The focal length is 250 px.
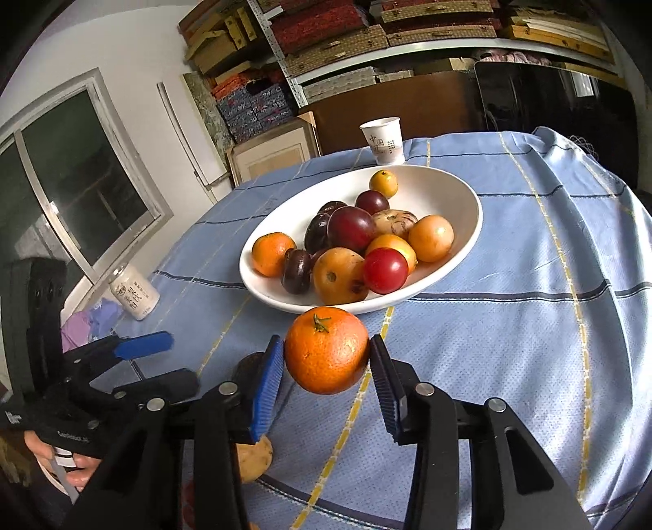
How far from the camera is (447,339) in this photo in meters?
0.154

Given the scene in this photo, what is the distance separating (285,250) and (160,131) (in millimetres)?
1493

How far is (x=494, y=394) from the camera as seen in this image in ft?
0.374

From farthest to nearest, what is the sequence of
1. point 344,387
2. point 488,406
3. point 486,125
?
point 486,125
point 344,387
point 488,406

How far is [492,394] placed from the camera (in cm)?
11.5

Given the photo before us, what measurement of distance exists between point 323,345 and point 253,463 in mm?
90

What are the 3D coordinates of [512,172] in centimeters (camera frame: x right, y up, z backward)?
(27.4, 15.7, -27.2)

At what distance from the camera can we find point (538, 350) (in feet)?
0.386

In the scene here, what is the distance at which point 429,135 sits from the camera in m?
0.990

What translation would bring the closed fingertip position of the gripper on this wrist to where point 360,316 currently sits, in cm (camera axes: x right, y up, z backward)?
(2.5, 0.7, -6.5)

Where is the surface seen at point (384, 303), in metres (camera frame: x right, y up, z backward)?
(0.036, -0.016, -0.154)

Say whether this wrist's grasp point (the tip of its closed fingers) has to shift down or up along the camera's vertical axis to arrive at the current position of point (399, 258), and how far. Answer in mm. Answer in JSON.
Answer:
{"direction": "up", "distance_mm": 49}

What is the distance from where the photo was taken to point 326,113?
3.646ft

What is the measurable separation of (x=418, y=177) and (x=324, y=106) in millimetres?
1119

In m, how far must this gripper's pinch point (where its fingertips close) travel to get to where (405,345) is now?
0.065

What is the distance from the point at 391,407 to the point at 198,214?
1596 millimetres

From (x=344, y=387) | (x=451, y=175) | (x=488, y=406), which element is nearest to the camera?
(x=488, y=406)

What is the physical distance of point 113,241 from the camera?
3.240 ft

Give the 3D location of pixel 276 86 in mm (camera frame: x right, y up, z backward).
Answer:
(-302, 1123, -1135)

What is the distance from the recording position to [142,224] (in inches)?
44.46

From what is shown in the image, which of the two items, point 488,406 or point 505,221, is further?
point 505,221

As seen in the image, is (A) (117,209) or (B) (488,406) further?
(A) (117,209)

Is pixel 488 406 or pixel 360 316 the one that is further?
pixel 360 316

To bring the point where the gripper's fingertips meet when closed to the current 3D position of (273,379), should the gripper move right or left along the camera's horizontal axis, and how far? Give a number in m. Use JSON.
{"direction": "left", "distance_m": 0.023}

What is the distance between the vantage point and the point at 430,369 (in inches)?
5.66

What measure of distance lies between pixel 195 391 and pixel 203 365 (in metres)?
0.107

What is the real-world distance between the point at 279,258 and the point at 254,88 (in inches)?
64.53
